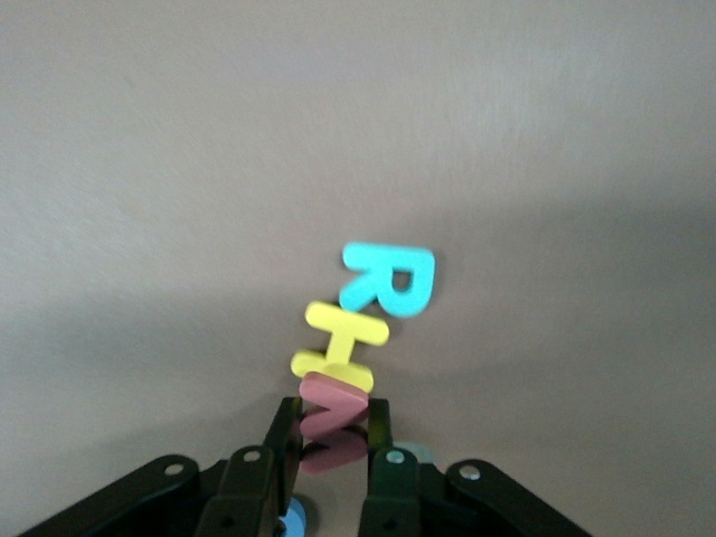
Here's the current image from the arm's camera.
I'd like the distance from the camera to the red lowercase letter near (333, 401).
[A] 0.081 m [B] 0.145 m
B
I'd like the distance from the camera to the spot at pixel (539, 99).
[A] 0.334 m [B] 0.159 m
B
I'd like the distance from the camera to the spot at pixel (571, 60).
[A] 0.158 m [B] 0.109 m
A
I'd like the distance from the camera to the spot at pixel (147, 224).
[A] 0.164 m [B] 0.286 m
A
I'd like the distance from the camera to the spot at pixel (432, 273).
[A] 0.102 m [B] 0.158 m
B
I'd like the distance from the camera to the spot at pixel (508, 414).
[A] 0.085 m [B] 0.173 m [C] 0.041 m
B
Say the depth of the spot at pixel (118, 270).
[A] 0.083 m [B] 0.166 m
B
